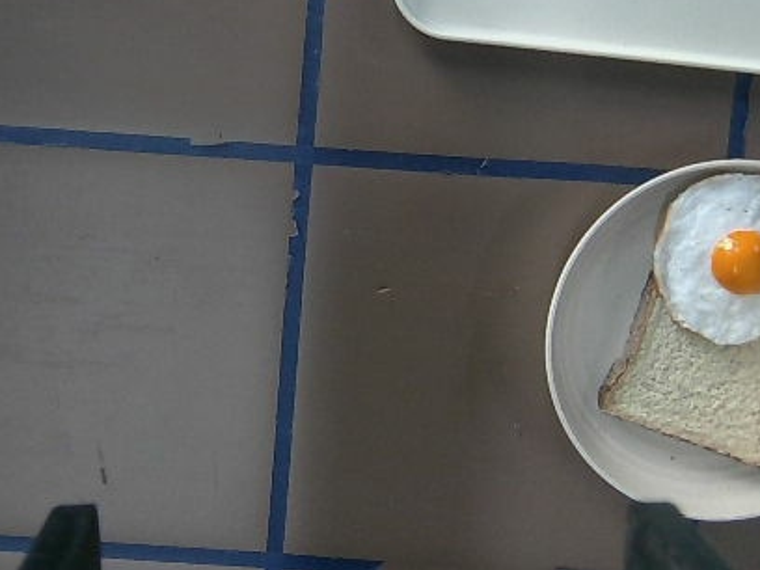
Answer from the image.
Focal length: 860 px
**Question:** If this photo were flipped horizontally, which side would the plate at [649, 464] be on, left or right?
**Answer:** left

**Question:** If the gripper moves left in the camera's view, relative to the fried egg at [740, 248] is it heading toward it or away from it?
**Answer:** away from it

